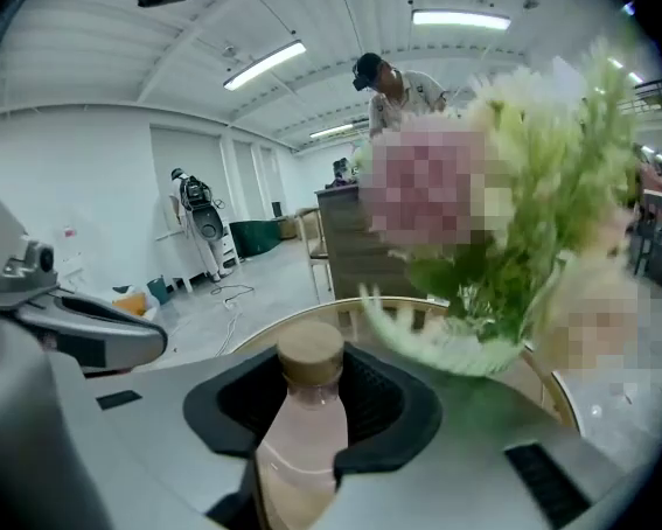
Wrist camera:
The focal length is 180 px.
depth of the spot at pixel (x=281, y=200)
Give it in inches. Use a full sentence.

The z-distance from the camera to the spot at pixel (x=281, y=200) is 178.8 in.

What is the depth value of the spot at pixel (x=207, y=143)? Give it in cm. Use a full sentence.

In camera coordinates, the spot at pixel (x=207, y=143) has a depth of 238.4 cm.

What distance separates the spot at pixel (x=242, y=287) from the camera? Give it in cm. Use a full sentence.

The camera sees the spot at pixel (x=242, y=287) at a depth of 174.4 cm.

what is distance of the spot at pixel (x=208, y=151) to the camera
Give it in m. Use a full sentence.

Relative to the camera, the spot at pixel (x=208, y=151) sits at a depth of 2.447 m.

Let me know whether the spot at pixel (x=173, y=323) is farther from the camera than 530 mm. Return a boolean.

True

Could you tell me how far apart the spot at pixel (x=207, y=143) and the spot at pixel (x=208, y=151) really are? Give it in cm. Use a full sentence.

The segment joining the spot at pixel (x=207, y=143) and the spot at pixel (x=208, y=151) has a length of 17.0 cm.

